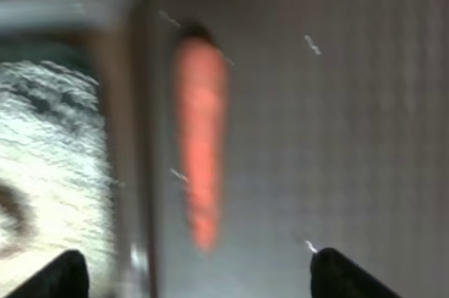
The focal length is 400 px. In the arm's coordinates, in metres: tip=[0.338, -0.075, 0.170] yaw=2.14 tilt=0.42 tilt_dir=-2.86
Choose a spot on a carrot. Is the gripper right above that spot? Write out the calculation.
Carrot: pixel (201, 65)
Spot straight below the gripper: (167, 165)
Gap right in the image: about 0.020 m
Gap up in the image: about 0.064 m
Image right, in the arm's axes = (cos(yaw), sin(yaw)) = (cos(2.14), sin(2.14)) = (-0.539, 0.842)
Image up, in the arm's axes = (-sin(yaw), cos(yaw)) = (-0.842, -0.539)
Move = gap right * image right + gap up * image up = 0.020 * (-0.539, 0.842) + 0.064 * (-0.842, -0.539) = (-0.065, -0.018) m
Target = tip + move = (0.338, -0.075) + (-0.065, -0.018) = (0.273, -0.093) m
Distance to move = sqrt((-0.065)^2 + (-0.018)^2) = 0.067 m
Lined up (within 0.02 m)? 0.067 >= 0.02, so no
